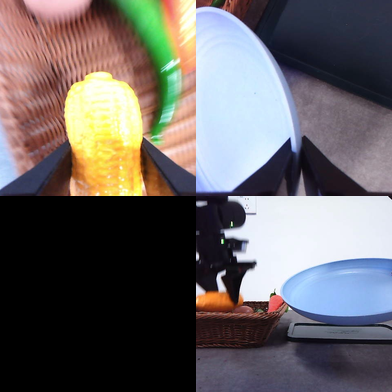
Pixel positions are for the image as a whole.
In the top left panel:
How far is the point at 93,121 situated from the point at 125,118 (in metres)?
0.017

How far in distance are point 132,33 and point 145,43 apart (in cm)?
2.4

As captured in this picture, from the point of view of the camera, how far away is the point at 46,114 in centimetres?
18.7

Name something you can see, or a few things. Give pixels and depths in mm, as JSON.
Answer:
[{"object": "yellow cob", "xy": [102, 135], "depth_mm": 92}]

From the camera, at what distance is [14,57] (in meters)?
0.175

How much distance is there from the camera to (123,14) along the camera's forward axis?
156mm

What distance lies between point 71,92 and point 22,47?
99 mm

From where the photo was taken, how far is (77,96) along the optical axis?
0.324ft

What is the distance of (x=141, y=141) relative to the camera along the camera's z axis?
10.9cm

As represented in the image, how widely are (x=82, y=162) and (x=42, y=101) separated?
0.345ft

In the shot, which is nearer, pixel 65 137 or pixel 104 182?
pixel 104 182

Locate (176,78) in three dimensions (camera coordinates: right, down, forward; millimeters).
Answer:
(65, -16, 150)

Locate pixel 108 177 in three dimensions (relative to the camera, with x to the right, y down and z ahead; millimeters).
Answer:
(5, 39, 91)

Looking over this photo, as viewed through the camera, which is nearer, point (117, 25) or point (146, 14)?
point (146, 14)

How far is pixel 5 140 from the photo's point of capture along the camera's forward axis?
19.8 centimetres

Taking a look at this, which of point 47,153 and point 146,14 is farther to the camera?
point 47,153

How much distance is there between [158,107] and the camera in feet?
0.549

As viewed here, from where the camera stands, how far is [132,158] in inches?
3.73
